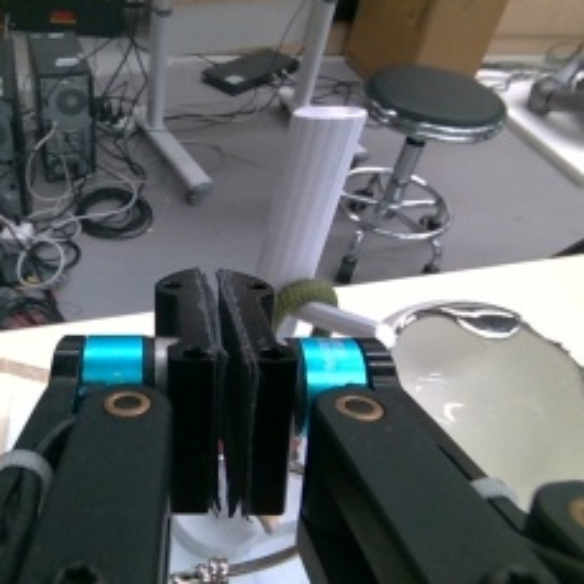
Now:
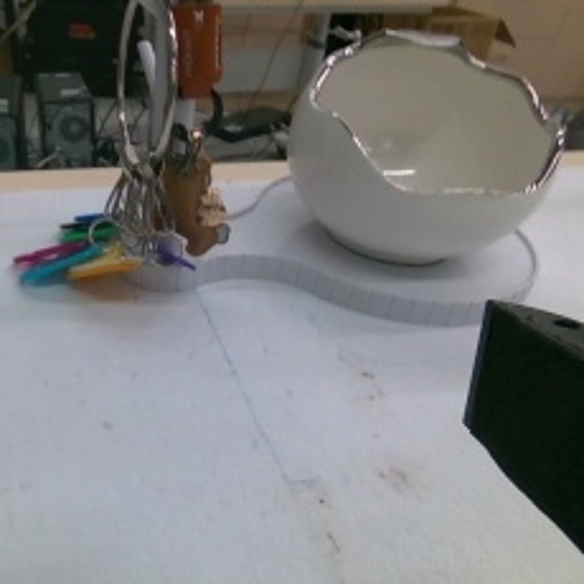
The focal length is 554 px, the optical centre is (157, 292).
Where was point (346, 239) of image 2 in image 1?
hidden
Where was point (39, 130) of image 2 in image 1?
[34, 103]
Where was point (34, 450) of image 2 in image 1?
out of view
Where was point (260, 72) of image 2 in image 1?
[265, 25]
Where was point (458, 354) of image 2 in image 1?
out of view
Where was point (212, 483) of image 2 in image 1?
out of view
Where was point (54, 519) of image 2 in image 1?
out of view
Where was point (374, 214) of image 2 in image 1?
hidden
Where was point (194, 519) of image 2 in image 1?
out of view
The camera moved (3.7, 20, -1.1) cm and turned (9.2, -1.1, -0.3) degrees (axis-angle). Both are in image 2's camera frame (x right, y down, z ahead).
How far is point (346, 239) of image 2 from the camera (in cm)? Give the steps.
Match in image 1: hidden, so can't triangulate
Depth ≈ 30.2 cm
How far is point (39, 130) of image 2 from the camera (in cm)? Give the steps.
Match in image 1: (34, 103)
Lens distortion: small
Without the rotation = (34, 103) rotated by (-9.2, 1.1, 0.3) degrees = (51, 198)
Parallax in y = 198 - 130 = 68 px
Pixels from centre = 198 - 292 = -94 px
Depth = (focal length * move down - pixels from centre * move ahead) / parallax = (554 * 20 - (-94) * (-1.1)) / 68 = (11080 - 103.4) / 68 = 10976.6 / 68 = 161.4 cm
